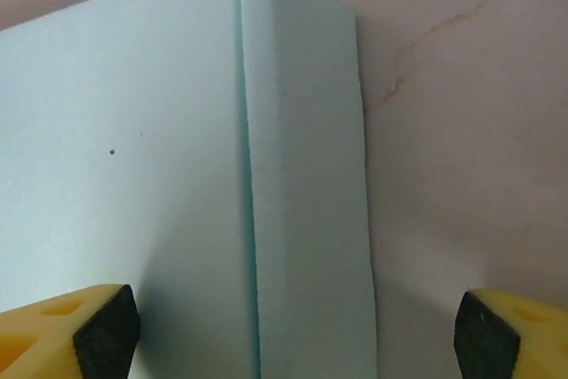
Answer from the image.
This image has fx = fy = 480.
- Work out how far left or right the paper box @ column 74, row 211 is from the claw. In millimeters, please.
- 52 mm left
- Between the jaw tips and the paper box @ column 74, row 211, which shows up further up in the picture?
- the paper box @ column 74, row 211
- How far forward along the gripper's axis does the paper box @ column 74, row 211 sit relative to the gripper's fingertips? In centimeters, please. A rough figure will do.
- about 2 cm
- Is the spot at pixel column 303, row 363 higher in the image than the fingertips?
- no
